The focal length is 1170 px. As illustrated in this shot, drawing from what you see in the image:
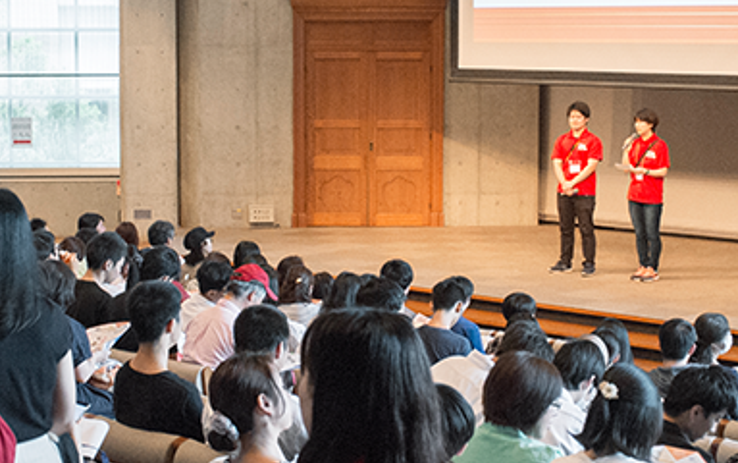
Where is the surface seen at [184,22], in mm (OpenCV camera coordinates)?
(-1841, -2080, 11534)

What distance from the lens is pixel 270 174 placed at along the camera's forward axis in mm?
11408

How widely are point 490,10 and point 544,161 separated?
246cm

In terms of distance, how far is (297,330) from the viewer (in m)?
4.96

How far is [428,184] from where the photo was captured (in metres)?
11.5

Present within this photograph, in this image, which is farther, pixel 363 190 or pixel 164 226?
pixel 363 190

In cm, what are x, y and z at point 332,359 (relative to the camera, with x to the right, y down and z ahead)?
(-5, 16, 147)

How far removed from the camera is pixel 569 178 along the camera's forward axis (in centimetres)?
879

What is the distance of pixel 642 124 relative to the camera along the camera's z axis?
8.33 metres

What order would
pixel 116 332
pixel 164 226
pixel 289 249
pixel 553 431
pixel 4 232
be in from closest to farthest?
1. pixel 4 232
2. pixel 553 431
3. pixel 116 332
4. pixel 164 226
5. pixel 289 249

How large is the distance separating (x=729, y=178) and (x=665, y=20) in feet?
8.70

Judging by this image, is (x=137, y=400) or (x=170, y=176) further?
(x=170, y=176)

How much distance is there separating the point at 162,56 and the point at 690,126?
513cm

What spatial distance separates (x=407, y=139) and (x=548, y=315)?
3.97m

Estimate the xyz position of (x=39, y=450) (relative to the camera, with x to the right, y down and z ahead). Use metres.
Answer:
(-0.73, 0.49, 2.61)

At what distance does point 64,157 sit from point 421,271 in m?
5.29

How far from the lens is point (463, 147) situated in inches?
452

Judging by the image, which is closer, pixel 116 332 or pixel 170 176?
pixel 116 332

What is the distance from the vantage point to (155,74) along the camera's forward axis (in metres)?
11.4

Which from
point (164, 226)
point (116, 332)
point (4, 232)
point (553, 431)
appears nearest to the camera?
point (4, 232)

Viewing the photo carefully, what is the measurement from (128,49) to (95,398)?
758 centimetres

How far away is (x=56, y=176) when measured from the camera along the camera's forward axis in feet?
41.1

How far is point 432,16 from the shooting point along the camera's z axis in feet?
37.0
